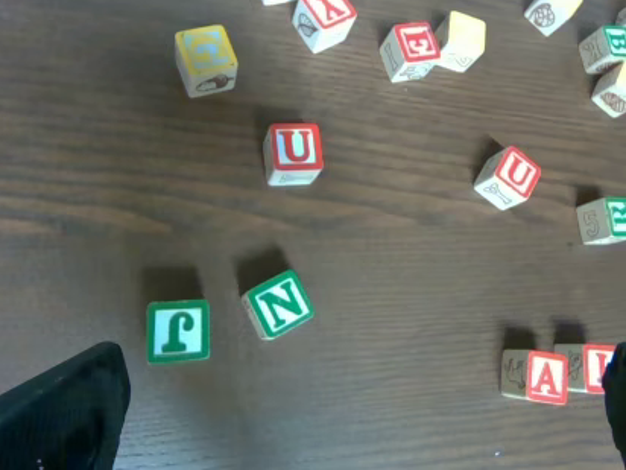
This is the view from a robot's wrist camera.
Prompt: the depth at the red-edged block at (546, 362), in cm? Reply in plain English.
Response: Around 31.4 centimeters.

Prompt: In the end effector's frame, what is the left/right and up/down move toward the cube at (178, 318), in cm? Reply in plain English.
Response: It's 9.4 centimeters left and 9.5 centimeters down in the gripper's frame.

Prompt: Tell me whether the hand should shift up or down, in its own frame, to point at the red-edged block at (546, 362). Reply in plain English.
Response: It's down.

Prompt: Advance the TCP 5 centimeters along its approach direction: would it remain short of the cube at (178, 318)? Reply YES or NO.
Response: YES.

